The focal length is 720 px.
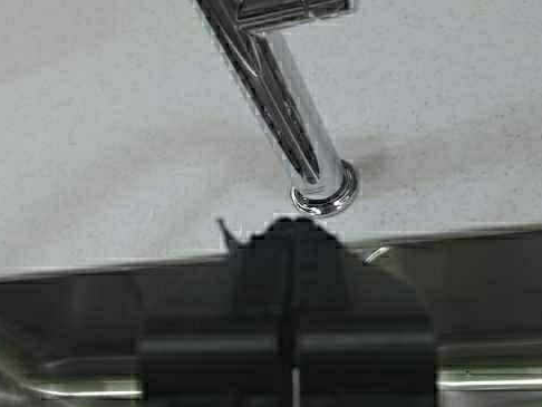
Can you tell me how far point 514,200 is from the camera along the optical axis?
48.0cm

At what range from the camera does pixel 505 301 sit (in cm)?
54.8

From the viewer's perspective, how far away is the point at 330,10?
1.248 ft

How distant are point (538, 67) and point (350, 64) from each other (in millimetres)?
158

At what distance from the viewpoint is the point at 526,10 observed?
0.572 m

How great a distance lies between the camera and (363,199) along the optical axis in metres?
0.530

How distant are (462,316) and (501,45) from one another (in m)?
0.221

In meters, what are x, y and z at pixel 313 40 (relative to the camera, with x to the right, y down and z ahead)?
(0.039, -0.148, 0.647)

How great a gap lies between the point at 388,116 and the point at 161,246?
0.208 metres

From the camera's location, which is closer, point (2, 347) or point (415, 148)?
point (415, 148)

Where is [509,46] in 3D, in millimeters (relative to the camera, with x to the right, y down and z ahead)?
(190, -126, 558)

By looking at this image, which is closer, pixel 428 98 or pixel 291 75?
pixel 291 75

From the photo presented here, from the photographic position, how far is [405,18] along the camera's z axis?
621 mm

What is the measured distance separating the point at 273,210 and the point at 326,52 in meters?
0.168

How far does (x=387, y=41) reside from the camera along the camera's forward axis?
2.011 ft

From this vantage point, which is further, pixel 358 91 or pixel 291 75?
pixel 358 91

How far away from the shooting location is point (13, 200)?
26.86 inches

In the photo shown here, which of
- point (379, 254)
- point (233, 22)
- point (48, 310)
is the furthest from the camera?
point (48, 310)

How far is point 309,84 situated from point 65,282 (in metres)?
0.268

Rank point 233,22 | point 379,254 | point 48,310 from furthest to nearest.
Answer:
1. point 48,310
2. point 379,254
3. point 233,22

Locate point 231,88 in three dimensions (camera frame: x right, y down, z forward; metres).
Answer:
(-0.036, -0.104, 0.652)

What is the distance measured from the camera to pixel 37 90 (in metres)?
0.770

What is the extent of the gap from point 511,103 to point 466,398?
0.245m
